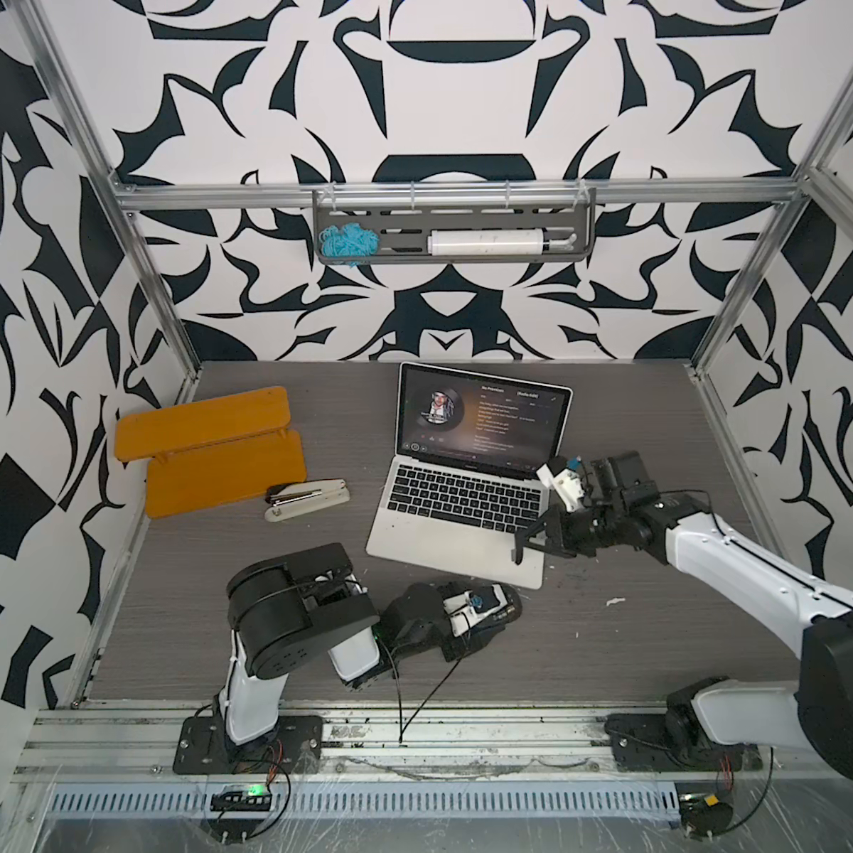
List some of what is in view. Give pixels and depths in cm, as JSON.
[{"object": "white roll on shelf", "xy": [442, 242], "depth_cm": 90.7}, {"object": "teal scrubber ball", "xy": [350, 242], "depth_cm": 92.0}, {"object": "beige black stapler", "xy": [286, 500], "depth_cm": 97.7}, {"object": "left controller board green LED", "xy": [245, 797], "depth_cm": 73.3}, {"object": "right round black controller", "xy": [694, 809], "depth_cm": 72.3}]
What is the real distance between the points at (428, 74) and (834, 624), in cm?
84.6
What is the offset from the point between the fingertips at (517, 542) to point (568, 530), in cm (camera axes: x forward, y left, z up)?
-7.6, -5.8, 3.5
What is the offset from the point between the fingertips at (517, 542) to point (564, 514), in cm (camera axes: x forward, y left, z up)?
-6.9, -5.4, 5.5
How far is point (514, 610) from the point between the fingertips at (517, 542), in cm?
11.5
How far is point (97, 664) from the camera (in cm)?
83.0
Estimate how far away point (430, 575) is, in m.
0.913
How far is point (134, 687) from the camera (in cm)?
80.6
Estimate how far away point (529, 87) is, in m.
0.828
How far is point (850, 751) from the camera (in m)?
0.424
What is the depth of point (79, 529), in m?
0.883
